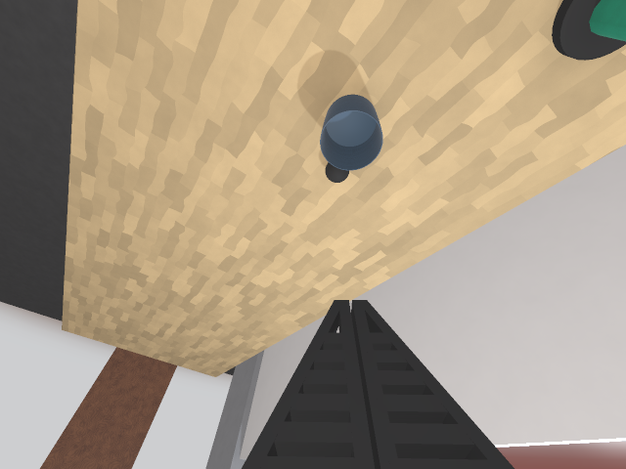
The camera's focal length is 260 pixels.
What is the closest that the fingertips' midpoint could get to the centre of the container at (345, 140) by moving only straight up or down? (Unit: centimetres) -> Approx. 7.5 centimetres
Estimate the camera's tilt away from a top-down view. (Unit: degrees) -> Approx. 44 deg
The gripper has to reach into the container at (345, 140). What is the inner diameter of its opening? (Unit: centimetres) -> Approx. 8.0 centimetres
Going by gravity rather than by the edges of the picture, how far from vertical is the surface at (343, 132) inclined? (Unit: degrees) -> Approx. 90 deg
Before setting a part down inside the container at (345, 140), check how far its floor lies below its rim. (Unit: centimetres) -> Approx. 6.8 centimetres
